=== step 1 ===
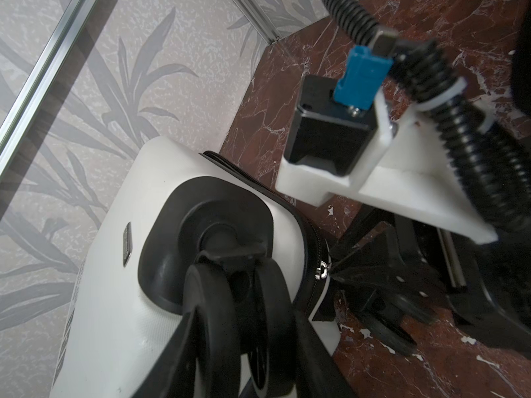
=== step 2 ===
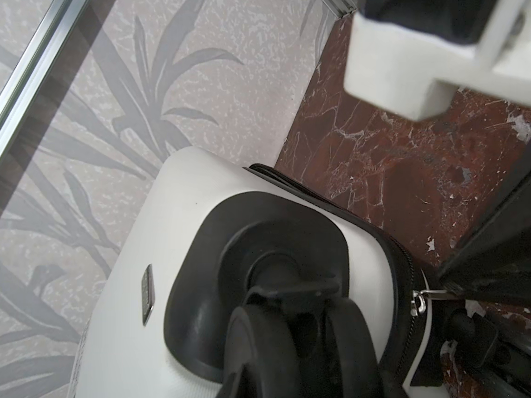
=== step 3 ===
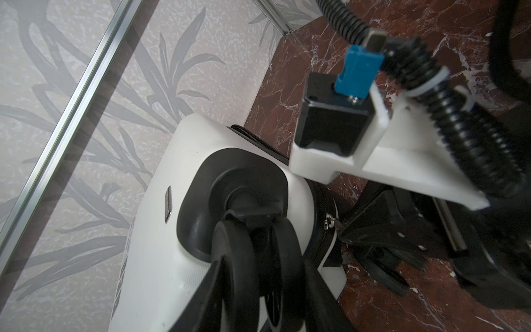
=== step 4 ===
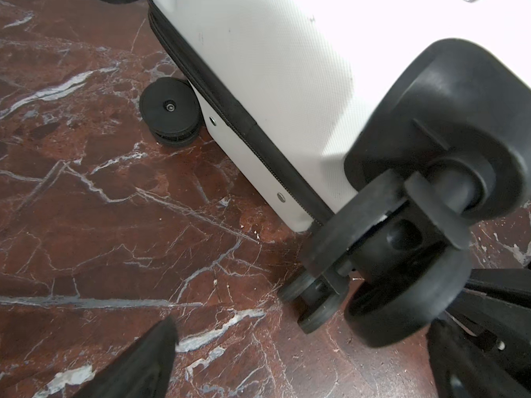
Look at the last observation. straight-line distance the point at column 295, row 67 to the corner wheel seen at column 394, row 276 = 98 millimetres
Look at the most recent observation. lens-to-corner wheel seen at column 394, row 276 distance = 100 millimetres
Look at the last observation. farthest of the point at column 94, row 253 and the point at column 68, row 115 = The point at column 68, row 115
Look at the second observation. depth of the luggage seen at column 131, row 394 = 171 millimetres
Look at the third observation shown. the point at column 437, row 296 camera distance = 190 millimetres
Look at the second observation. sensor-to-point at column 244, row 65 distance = 660 millimetres
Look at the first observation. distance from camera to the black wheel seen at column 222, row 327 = 70 millimetres
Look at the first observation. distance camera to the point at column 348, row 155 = 86 millimetres
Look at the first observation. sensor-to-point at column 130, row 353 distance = 134 millimetres
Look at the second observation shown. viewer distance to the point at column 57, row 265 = 553 millimetres
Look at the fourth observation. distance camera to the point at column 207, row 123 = 285 millimetres
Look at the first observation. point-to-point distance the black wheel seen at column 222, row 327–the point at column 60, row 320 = 667 millimetres
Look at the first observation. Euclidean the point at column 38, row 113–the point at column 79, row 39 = 167 millimetres
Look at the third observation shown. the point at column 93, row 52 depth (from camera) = 439 millimetres
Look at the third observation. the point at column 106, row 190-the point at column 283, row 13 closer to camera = The point at column 106, row 190
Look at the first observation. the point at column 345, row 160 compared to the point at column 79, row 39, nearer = The point at column 345, row 160
